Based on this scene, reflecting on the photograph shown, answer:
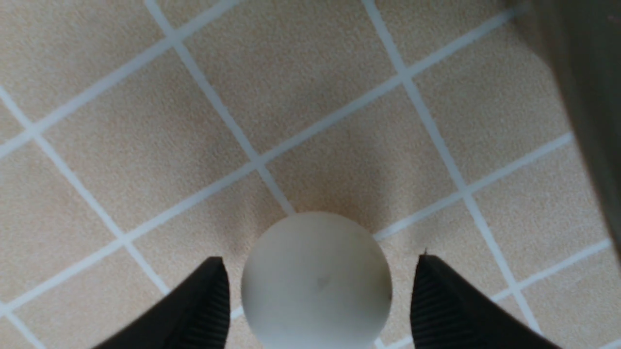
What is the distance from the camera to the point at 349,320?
3.79 inches

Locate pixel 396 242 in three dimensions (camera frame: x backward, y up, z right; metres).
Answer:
(-0.131, -0.019, 0.025)

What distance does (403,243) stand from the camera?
0.131 meters

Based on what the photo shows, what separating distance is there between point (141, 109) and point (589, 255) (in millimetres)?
137

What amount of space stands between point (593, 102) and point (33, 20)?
0.475ft

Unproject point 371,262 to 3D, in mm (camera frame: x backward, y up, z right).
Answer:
(-101, -19, 14)

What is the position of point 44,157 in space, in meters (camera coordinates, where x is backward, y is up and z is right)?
(-0.120, 0.006, -0.073)

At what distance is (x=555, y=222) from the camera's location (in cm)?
12.9

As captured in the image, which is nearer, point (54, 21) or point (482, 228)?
point (54, 21)

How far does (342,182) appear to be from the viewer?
0.410 ft

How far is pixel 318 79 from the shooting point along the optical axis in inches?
4.54

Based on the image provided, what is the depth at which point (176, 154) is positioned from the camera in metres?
0.121

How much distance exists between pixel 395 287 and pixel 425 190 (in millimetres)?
33

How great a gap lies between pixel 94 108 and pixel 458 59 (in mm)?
96

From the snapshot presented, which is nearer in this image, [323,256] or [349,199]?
[323,256]

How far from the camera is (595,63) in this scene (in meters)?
0.112

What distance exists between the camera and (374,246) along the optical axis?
0.107 meters

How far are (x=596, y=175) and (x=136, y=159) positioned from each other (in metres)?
0.129

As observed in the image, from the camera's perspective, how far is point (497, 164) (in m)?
0.123

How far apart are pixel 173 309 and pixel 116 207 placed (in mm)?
51
